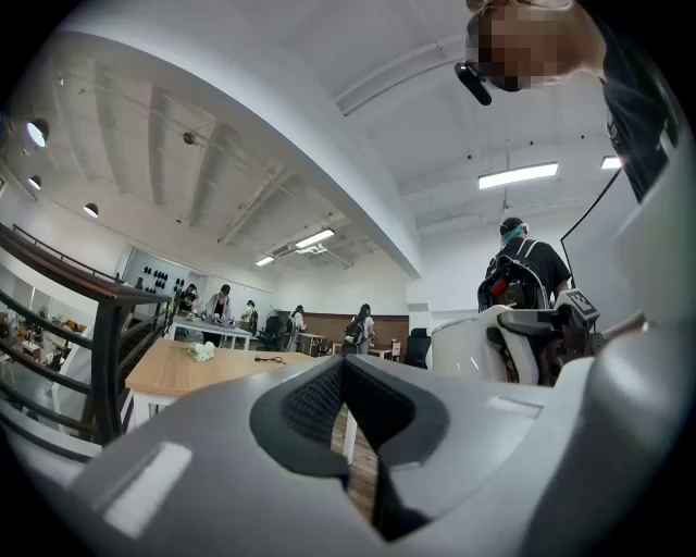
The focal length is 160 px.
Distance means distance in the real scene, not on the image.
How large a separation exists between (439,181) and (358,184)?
5.530 feet

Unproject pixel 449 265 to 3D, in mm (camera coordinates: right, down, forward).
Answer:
(2172, -215, 3104)

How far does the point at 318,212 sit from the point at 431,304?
3208mm

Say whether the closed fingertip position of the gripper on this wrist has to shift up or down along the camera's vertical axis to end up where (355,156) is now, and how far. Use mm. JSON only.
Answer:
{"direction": "up", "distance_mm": 1453}

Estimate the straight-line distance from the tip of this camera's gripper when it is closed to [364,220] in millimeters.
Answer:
1762

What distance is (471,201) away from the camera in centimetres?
255.2

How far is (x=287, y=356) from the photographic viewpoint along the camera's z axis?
1348 millimetres

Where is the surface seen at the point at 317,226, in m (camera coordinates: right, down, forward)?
(-0.732, -1.249, 4.004)

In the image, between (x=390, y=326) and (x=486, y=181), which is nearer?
(x=486, y=181)

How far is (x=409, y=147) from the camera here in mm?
2001

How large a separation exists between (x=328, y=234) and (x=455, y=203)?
2.63 metres

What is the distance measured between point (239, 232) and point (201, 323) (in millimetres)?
3684

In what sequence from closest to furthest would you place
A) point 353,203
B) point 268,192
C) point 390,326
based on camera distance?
point 353,203 → point 268,192 → point 390,326

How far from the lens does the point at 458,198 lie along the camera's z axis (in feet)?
8.42

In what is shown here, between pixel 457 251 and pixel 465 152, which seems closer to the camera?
pixel 465 152

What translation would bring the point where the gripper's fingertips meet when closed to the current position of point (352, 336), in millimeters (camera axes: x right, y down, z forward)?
(105, 952, 2513)

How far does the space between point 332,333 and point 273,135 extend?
14.817ft

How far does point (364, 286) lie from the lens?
14.347ft

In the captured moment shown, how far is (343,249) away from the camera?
4.76m

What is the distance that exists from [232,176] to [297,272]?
415.3 centimetres

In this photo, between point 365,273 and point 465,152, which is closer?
point 465,152

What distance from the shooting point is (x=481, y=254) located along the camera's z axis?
2.77 m

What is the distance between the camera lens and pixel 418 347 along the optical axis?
283.1 cm

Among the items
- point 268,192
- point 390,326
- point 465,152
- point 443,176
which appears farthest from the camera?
point 390,326

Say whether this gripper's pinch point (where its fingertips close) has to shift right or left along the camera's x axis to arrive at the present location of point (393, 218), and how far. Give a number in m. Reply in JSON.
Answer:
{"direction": "right", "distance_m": 0.677}

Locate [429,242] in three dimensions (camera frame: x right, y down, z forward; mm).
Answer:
(1911, -789, 3503)

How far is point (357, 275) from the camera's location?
462.8 centimetres
